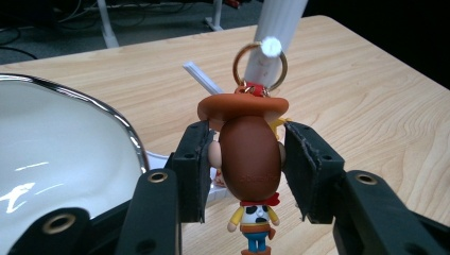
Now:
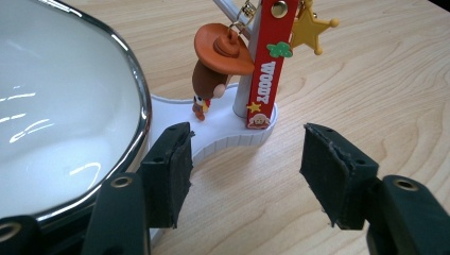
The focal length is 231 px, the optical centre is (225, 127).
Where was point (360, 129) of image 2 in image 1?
hidden
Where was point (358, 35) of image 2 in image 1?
[330, 87]
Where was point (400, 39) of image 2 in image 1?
[367, 91]
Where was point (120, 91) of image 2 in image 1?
[121, 157]
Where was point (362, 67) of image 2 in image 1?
[334, 118]
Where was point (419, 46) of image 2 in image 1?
[383, 97]
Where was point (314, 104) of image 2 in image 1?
hidden
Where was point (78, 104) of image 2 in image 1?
[82, 167]
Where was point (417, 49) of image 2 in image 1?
[381, 100]
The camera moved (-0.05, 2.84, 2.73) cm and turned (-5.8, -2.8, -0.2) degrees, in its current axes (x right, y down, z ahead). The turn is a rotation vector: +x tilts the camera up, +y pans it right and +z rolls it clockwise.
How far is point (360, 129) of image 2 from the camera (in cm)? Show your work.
Same point in image 1: hidden, so can't triangulate
Estimated depth ≈ 21.7 cm
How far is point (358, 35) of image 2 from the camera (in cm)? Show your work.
Same point in image 1: (330, 87)
Lens distortion: small
Without the rotation = (330, 87) rotated by (5.8, 2.8, 0.2) degrees = (347, 62)
Disparity in y = 62 - 35 = 27 px
Pixels from centre = 62 - 127 = -65 px
Depth = (focal length * move down - pixels from centre * move ahead) / disparity = (231 * 2.84 - (-65) * 2.73) / 27 = (656.04 - (-177.45)) / 27 = 833.49 / 27 = 30.9 cm
